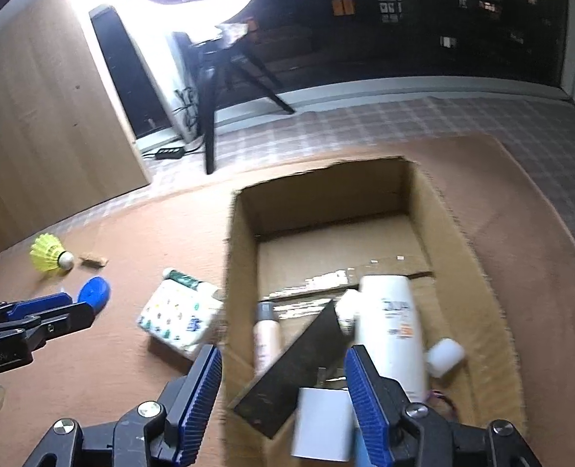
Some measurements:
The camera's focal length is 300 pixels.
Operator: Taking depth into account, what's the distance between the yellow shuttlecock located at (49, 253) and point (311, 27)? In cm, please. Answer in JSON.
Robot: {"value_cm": 56.6}
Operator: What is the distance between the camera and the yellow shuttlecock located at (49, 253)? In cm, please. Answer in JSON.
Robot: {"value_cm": 35.7}
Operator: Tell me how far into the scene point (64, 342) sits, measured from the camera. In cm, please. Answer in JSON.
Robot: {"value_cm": 28.2}
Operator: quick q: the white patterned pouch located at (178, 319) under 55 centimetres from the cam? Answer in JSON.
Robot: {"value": true}
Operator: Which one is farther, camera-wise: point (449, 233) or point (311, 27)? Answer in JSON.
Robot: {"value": "point (311, 27)"}
